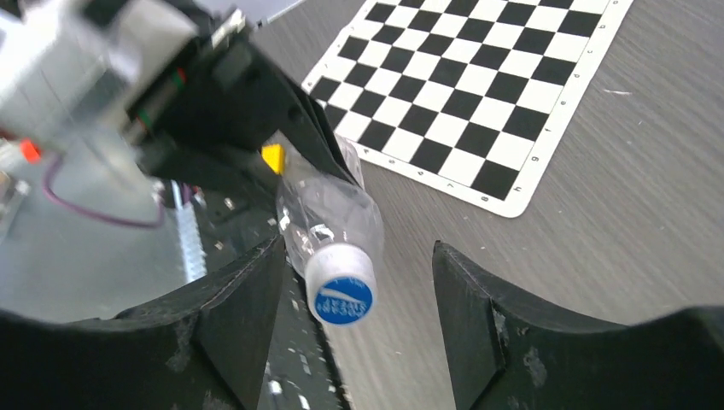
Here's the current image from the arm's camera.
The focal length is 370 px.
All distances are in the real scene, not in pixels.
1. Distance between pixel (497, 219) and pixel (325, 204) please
226 millimetres.
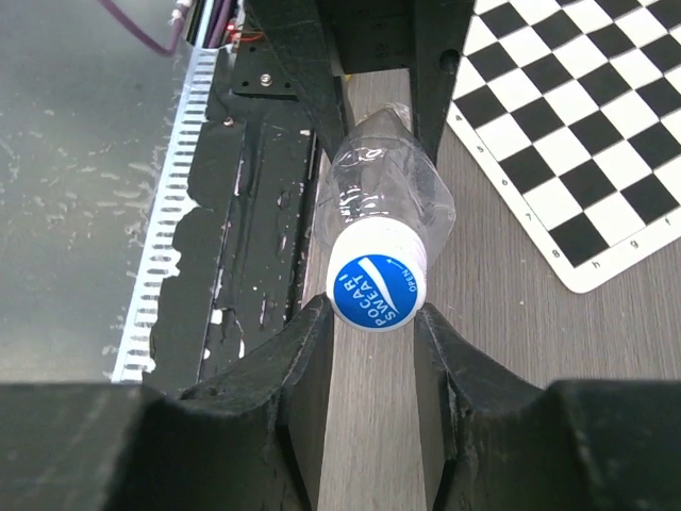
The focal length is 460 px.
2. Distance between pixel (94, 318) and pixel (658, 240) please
458 millimetres.
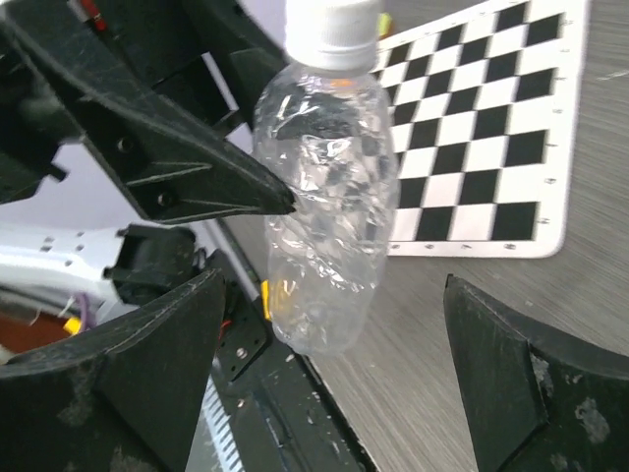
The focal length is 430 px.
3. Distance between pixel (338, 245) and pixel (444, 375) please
199 millimetres.
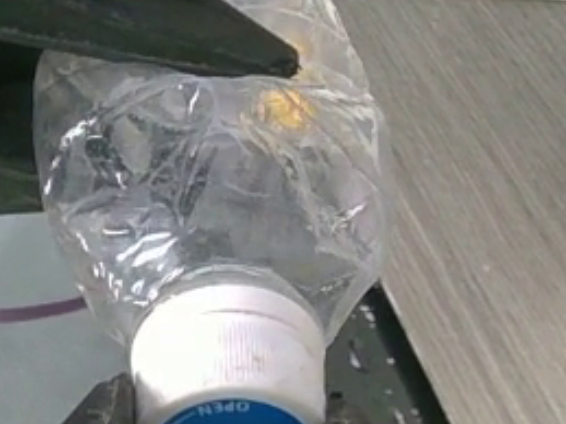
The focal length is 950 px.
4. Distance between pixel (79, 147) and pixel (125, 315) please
41 millimetres.
